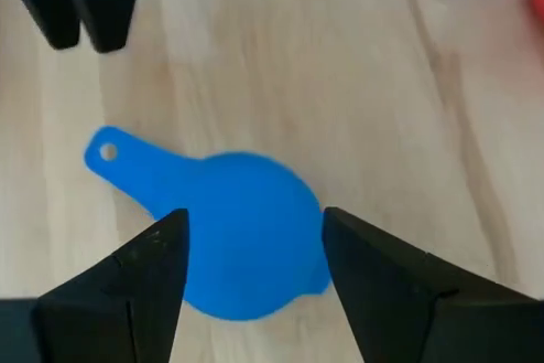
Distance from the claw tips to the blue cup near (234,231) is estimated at 3.7 cm.
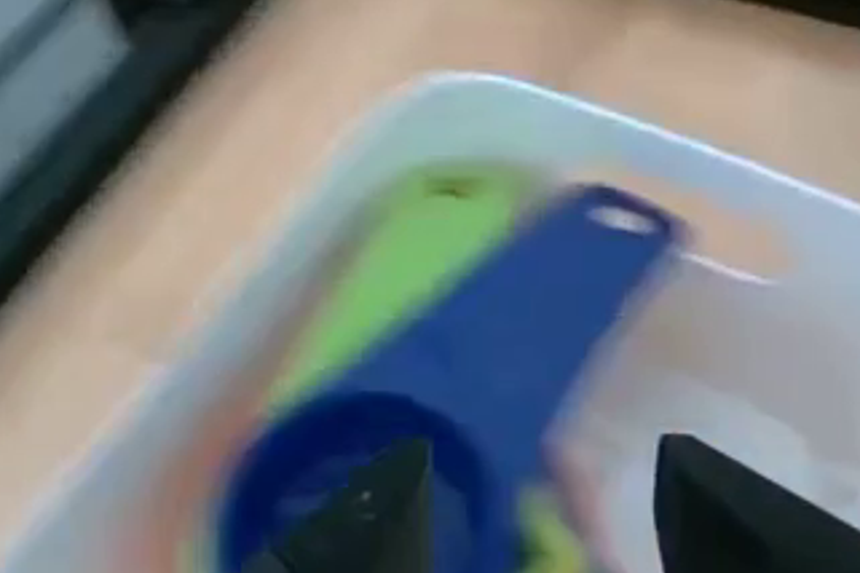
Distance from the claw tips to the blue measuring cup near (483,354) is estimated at 5.8 cm.
